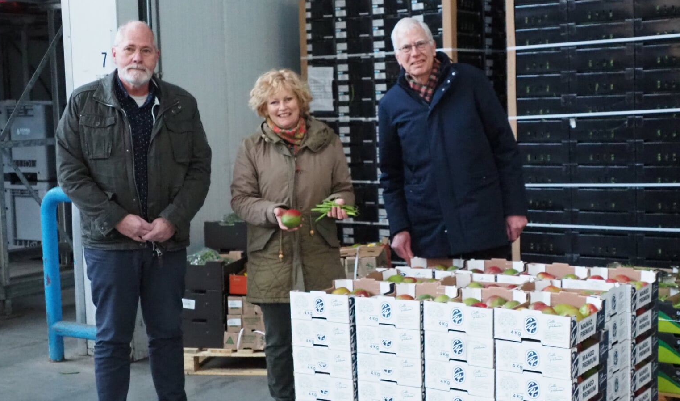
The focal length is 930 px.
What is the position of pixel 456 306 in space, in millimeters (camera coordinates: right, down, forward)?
(416, 379, 3337)

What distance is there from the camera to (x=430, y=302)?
3.39 metres

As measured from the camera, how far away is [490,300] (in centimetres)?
356

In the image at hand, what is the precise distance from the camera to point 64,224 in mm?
10980

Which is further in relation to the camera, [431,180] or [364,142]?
[364,142]

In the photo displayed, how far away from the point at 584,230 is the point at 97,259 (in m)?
3.77

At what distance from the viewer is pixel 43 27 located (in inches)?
534

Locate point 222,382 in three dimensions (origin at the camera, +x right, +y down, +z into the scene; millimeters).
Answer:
(-771, 1194, 6124)

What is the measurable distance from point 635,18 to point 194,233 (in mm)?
3565

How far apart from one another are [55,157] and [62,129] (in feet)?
22.3

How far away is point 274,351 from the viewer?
4.72 meters

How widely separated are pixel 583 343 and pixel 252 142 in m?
2.07

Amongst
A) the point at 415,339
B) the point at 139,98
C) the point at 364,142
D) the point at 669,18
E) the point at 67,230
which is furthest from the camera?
the point at 67,230

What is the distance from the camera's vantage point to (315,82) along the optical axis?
7983 millimetres

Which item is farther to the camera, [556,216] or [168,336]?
[556,216]

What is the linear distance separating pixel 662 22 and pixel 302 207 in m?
3.21

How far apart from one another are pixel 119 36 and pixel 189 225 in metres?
0.99

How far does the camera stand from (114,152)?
446 centimetres

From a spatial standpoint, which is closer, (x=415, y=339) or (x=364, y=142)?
(x=415, y=339)

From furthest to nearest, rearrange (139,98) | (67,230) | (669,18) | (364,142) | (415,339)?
(67,230), (364,142), (669,18), (139,98), (415,339)

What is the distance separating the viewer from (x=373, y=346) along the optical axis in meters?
3.51

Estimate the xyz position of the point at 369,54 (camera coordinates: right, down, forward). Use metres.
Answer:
(0.25, -1.22, 7.76)

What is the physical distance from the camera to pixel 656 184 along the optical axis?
6518 mm
